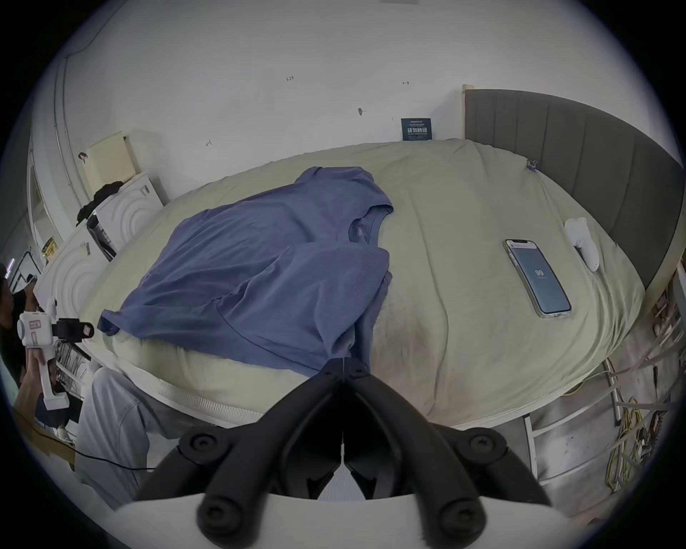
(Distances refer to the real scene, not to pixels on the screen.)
What distance is there between the spot at <227, 253> and the spot at <194, 135>? Tell me briefly.
Answer:
Somewhere around 131.2 centimeters.
Is it more than 270 centimeters from the camera to the spot at <188, 172>?
Answer:
no
Please verify whether the lens is less than 10 centimeters from the spot at <517, 324>.
Answer:
no
Identify the one closer to the camera: the spot at <405, 306> or the spot at <194, 135>. Answer in a sentence.
Answer:
The spot at <405, 306> is nearer.
Would the spot at <245, 119> be farther from the viewpoint than the spot at <227, 253>?
Answer:
yes
distance from camera to the spot at <304, 291>? Tell me briefly.
Answer:
23.3 centimeters.
What's the distance between the spot at <517, 324> and the spot at <188, 172>? Answer in a sentence.
Answer:
My estimate is 181.6 centimeters.
